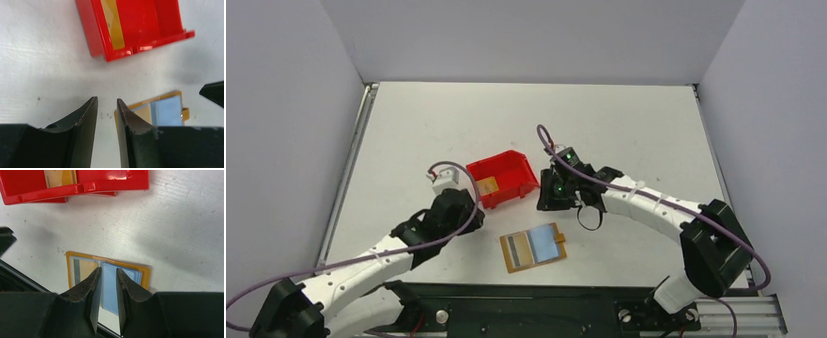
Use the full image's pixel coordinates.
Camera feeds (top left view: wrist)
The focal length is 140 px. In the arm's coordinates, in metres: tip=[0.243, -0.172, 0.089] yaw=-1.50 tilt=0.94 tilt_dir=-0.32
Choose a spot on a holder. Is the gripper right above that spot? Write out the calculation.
Holder: at (168, 107)
Where the gripper would land: (87, 94)
Offset right in the image ≈ 0.163 m
Offset up in the image ≈ -0.034 m
Image right, in the arm's axes = (cos(yaw), sin(yaw)) = (cos(-1.50), sin(-1.50)) = (0.071, -0.997)
Image up, in the arm's axes = (-sin(yaw), cos(yaw)) = (0.997, 0.071)
Move = offset right × image right + offset up × image up = 0.163 × (0.071, -0.997) + (-0.034) × (0.997, 0.071) = (-0.022, -0.165) m
New position = tip + move = (0.243, -0.172) + (-0.022, -0.165) = (0.221, -0.337) m
Length of the move = √((-0.022)² + (-0.165)²) = 0.166 m
Lined up (within 0.02 m)? 0.166 ≥ 0.02, so no
